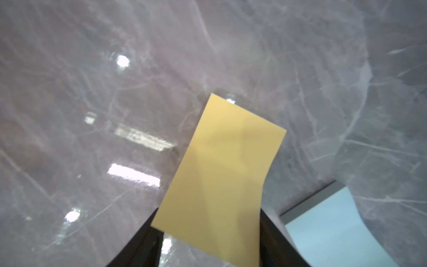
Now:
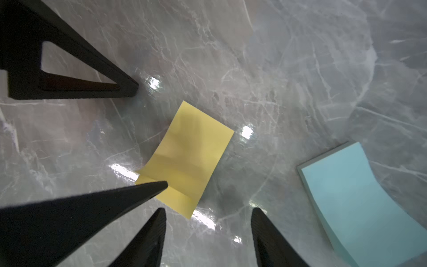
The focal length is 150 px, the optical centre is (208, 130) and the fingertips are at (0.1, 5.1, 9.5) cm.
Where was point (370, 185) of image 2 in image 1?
[356, 228]
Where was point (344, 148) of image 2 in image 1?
[332, 195]
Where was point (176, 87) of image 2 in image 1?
[117, 145]
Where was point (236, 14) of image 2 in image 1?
[187, 29]
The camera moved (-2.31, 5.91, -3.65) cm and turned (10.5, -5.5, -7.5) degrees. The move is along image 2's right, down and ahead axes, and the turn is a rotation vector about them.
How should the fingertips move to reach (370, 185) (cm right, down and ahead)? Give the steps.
In image 1: (356, 228)
Lens distortion: small
Without the rotation = (356, 228) rotated by (-10.5, 5.5, 7.5) degrees = (399, 317)
Shift in y = 317 - 185 = 132 px
Pixels from centre = 317 - 130 = 187 px
Depth = (focal length × move down - pixels from centre × move ahead) / shift = (150 × 5.91 - 187 × (-3.65)) / 132 = (886.5 - (-682.55)) / 132 = 1569.05 / 132 = 11.9 cm
Right of the camera ≈ 12.9 cm
Down from the camera ≈ 4.1 cm
From the fingertips = (right, down, depth) - fingertips = (12.9, 4.1, 11.9) - (0.1, 5.1, 9.5) = (12.8, -1.0, 2.4) cm
Between the fingers? no
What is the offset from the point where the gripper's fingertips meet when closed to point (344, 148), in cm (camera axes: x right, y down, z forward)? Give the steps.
In image 1: (332, 195)
Lens distortion: small
Without the rotation = (332, 195) rotated by (-10.5, 5.5, 7.5) degrees = (363, 261)
Shift in y = 261 - 148 = 113 px
Pixels from centre = 261 - 130 = 131 px
Depth = (focal length × move down - pixels from centre × move ahead) / shift = (150 × 5.91 - 131 × (-3.65)) / 113 = (886.5 - (-478.15)) / 113 = 1364.65 / 113 = 12.1 cm
Right of the camera = (x - centre x) × depth / focal length = (344 - 208) × 12.1 / 150 = 11.0 cm
Down from the camera = (y - centre y) × depth / focal length = (148 - 130) × 12.1 / 150 = 1.5 cm
From the fingertips = (right, down, depth) - fingertips = (11.0, 1.5, 12.1) - (0.1, 5.1, 9.5) = (10.9, -3.6, 2.6) cm
Between the fingers? no
